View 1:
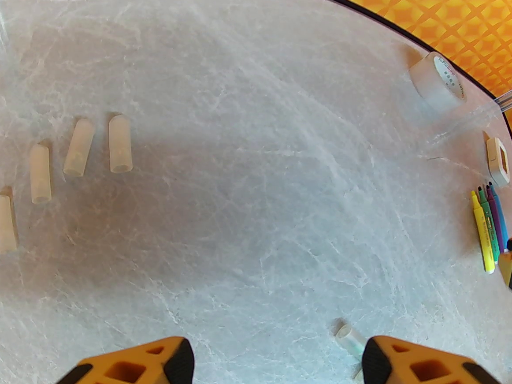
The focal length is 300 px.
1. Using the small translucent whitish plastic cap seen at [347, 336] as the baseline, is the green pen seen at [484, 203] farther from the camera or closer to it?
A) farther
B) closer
A
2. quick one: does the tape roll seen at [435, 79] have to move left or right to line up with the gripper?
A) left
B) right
A
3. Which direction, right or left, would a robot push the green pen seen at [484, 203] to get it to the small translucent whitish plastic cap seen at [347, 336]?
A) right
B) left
B
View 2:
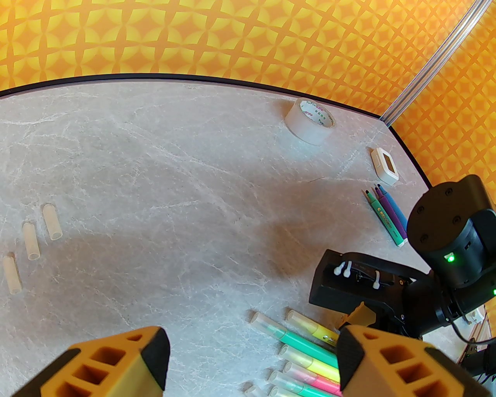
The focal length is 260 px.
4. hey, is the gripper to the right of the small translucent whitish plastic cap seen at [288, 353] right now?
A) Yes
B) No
B
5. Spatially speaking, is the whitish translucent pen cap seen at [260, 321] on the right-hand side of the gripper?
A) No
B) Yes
B
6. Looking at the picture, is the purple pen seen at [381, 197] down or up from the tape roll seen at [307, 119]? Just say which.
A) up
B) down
B
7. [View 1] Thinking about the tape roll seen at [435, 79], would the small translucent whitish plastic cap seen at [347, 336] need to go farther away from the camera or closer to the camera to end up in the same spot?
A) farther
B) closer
A
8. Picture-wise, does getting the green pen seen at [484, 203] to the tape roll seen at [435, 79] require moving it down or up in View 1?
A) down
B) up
B
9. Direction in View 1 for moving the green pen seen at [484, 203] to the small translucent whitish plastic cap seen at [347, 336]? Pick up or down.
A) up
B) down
B
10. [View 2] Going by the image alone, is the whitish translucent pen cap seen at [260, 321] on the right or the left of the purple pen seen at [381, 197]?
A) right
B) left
B
